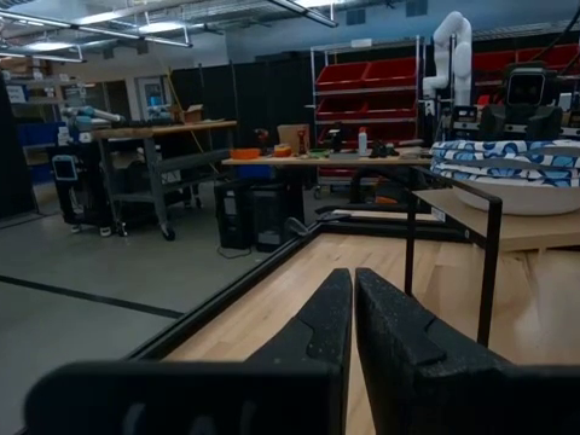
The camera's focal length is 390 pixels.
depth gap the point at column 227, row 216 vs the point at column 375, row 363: 323 centimetres
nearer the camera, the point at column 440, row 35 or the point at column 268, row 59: The point at column 440, row 35
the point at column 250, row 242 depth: 330 centimetres
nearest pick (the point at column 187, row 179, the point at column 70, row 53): The point at column 187, row 179
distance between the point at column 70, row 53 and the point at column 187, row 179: 293 centimetres
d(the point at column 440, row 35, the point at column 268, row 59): 261 centimetres
